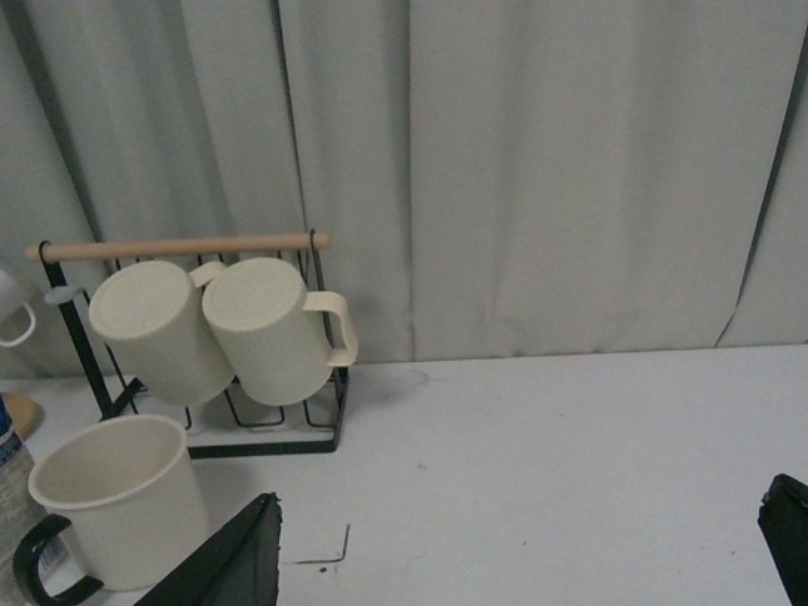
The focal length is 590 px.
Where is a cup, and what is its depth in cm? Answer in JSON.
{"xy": [103, 471], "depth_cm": 41.3}
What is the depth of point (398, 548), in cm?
42.8
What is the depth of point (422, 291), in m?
0.59
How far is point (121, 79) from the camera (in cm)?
45.7
